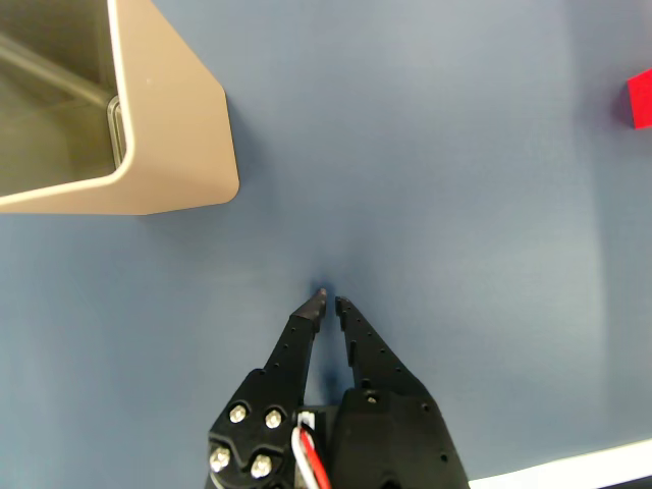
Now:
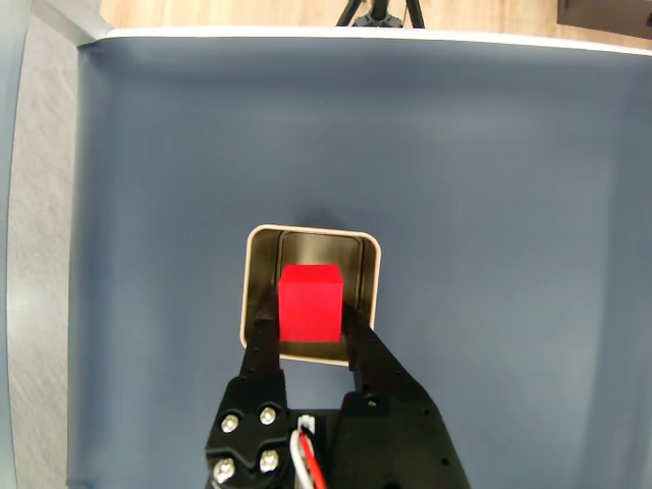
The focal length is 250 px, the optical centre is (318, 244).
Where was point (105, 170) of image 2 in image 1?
out of view
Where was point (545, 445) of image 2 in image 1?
[534, 331]
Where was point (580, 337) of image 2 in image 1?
[542, 158]
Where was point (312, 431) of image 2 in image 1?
on the gripper
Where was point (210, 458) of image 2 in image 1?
on the gripper
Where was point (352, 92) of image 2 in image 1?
out of view
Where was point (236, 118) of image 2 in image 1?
out of view
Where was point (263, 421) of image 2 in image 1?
on the gripper
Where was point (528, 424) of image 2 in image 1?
[501, 306]
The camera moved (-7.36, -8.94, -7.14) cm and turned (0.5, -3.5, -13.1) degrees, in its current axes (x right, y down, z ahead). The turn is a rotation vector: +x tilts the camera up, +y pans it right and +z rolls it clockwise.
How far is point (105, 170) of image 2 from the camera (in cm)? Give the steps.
Match in image 1: out of view, so can't triangulate
Depth ~ 21.4 cm
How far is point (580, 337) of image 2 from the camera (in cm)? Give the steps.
Match in image 1: (542, 158)
Lens distortion: small
Corrected for the turn = (542, 158) rotated by (-0.5, 3.5, 13.1) degrees = (585, 213)
Shift in y = 213 - 337 = -124 px
Pixels from centre = 213 - 244 = -31 px
Depth = (focal length * move down - pixels from centre * move ahead) / shift = (250 * (-8.94) - (-31) * (-7.14)) / (-124) = (-2235 - 221.34) / (-124) = -2456.34 / (-124) = 19.8 cm
